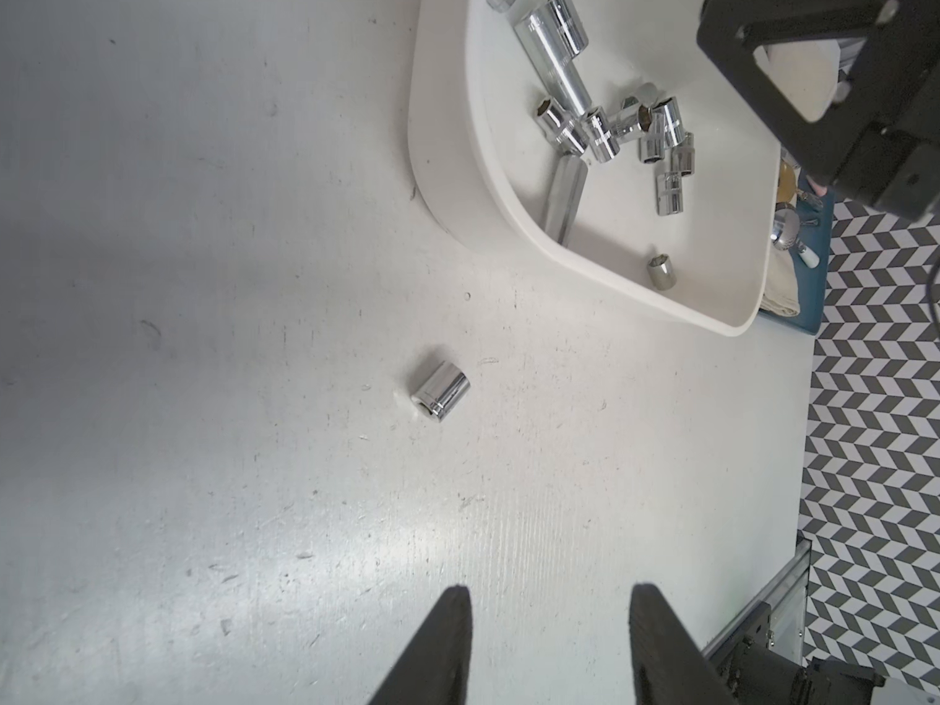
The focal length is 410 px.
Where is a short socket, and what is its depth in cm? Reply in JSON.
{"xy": [559, 125], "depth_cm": 23.3}
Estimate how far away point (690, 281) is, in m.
0.309
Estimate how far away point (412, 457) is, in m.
0.190
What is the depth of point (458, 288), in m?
0.202
